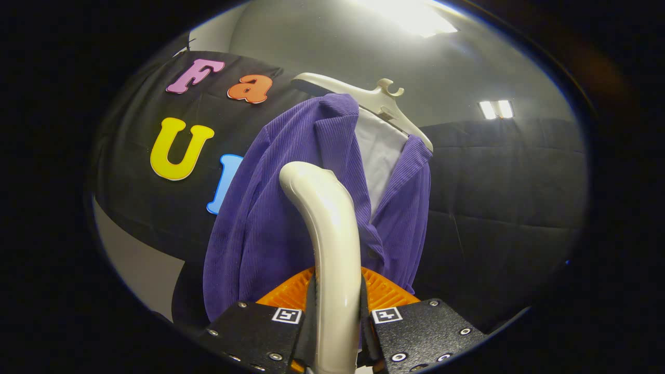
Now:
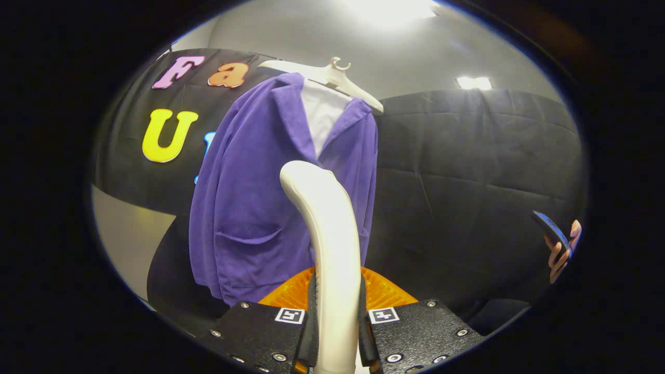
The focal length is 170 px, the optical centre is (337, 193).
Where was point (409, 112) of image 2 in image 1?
[443, 145]
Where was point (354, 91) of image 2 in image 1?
[407, 126]
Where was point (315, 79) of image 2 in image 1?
[366, 106]
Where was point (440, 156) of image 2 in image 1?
[476, 196]
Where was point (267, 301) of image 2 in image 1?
on the gripper
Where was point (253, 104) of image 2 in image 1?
[291, 136]
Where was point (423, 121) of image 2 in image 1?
[458, 156]
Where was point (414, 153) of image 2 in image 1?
[449, 192]
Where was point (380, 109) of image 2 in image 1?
[430, 148]
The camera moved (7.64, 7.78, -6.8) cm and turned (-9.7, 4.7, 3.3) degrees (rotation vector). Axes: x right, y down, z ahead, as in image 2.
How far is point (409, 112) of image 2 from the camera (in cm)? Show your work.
Match in image 1: (443, 145)
Lens distortion: too large to triangulate
Depth by eye: about 79.5 cm
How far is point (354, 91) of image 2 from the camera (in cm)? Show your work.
Match in image 1: (407, 126)
Lens distortion: too large to triangulate
Depth by eye: about 39.3 cm
